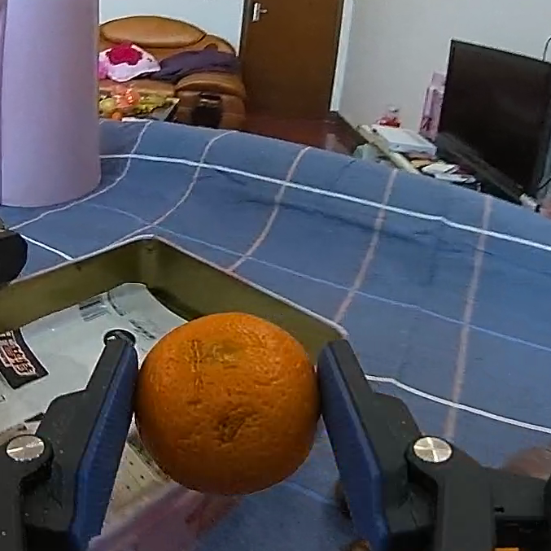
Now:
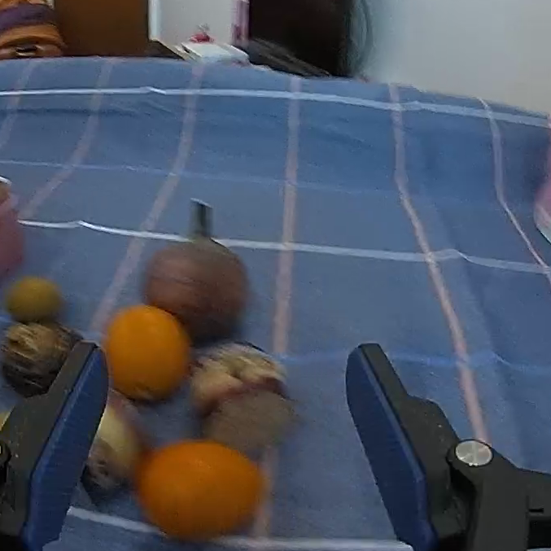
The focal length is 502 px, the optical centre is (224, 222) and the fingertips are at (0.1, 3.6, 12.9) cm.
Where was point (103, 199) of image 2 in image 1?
[400, 347]
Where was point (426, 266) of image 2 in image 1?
out of view
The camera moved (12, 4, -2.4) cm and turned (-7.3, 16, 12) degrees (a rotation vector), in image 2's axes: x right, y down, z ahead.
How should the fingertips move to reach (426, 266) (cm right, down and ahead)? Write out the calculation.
In image 1: out of view, so can't triangulate
Estimated depth ≈ 28.3 cm
Right of the camera ≈ 12.1 cm
Down from the camera ≈ 2.6 cm
From the fingertips = (right, down, depth) - fingertips = (12.1, 2.6, 28.3) - (0.1, 3.6, 12.9) = (12.0, -1.0, 15.4) cm
Between the fingers? no
